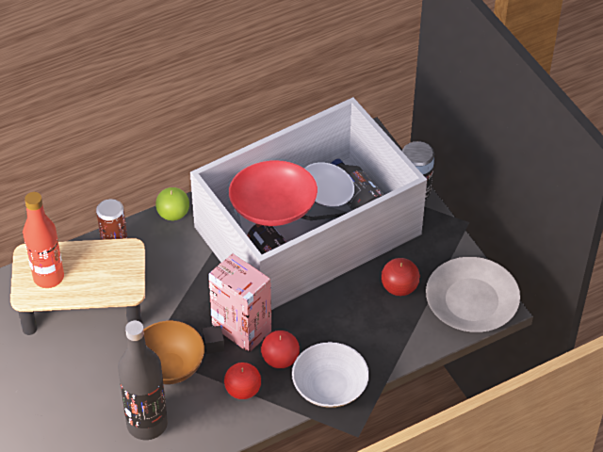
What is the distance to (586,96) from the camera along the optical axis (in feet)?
14.71

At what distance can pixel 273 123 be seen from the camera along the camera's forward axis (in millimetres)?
4411

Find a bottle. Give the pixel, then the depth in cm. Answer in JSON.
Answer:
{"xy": [41, 244], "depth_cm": 290.6}

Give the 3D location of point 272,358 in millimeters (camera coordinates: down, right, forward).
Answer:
(247, -54, 2958)

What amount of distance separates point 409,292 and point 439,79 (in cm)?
49.1

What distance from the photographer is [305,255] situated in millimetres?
3021

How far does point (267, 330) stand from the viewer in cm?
303.5

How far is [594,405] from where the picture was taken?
2942 mm

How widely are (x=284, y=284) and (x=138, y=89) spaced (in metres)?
1.58

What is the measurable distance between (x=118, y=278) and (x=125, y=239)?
3.73 inches

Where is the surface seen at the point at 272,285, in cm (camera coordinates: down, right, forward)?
(11.4, -5.5, 303.0)

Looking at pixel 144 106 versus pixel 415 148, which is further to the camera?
pixel 144 106

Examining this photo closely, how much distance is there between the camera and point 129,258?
3.06 meters

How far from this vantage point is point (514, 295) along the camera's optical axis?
3088mm

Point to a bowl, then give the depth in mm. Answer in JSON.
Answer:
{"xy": [330, 374], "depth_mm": 2988}

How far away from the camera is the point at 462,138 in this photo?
3307 millimetres

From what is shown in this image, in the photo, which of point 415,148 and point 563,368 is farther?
point 415,148

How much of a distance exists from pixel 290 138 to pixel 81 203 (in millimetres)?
1199

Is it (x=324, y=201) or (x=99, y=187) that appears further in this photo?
(x=99, y=187)
